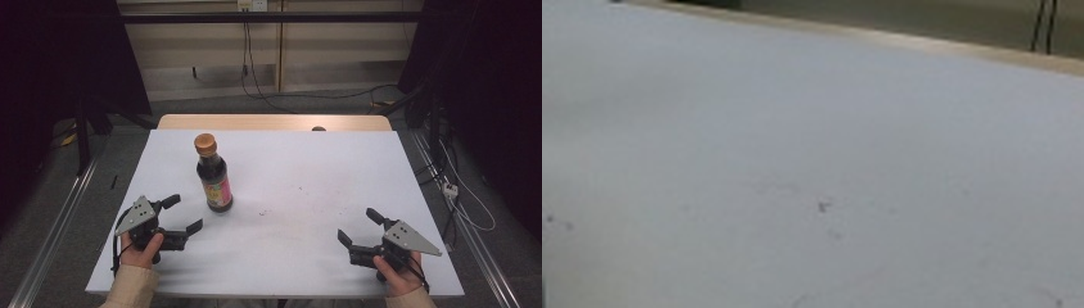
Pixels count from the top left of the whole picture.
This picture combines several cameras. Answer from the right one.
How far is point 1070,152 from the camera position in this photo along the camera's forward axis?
32.5cm

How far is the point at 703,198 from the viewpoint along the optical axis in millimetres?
296

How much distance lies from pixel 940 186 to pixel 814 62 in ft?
0.614

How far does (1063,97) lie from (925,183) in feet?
0.446

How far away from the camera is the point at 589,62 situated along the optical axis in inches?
18.85

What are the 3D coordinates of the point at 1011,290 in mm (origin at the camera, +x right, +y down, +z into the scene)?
(68, 47, 230)

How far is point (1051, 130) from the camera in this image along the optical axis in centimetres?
34.8

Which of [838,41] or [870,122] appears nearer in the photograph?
[870,122]

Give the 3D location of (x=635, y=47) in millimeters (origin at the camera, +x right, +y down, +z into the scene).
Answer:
(-135, -81, 512)

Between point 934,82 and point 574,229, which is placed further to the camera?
point 934,82

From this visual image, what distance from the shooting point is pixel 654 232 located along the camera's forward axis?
0.888 ft

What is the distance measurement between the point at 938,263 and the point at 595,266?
12.9 centimetres

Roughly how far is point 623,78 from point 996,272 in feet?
0.979

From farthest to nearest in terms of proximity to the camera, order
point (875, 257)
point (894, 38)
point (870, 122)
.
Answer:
1. point (894, 38)
2. point (870, 122)
3. point (875, 257)

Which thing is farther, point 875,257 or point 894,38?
point 894,38

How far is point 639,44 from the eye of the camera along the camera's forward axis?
0.517 m

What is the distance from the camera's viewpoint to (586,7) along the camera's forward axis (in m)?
0.636

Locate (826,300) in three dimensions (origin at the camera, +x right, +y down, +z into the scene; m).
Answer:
(0.005, 0.050, 0.228)

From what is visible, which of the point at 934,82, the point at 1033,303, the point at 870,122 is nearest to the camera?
the point at 1033,303

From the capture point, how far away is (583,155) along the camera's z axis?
0.340m

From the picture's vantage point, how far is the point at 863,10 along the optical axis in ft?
5.484

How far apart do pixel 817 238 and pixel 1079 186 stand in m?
0.120

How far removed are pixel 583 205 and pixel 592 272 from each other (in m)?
0.056
